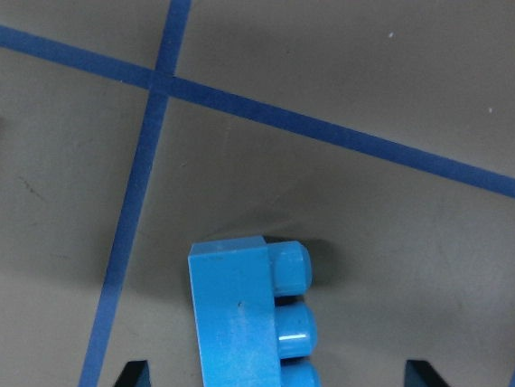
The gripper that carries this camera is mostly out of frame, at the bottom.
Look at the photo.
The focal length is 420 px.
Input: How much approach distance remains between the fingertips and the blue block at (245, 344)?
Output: About 3.6 centimeters, forward only.
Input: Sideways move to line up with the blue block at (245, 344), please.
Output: Just about 1.4 centimeters left.
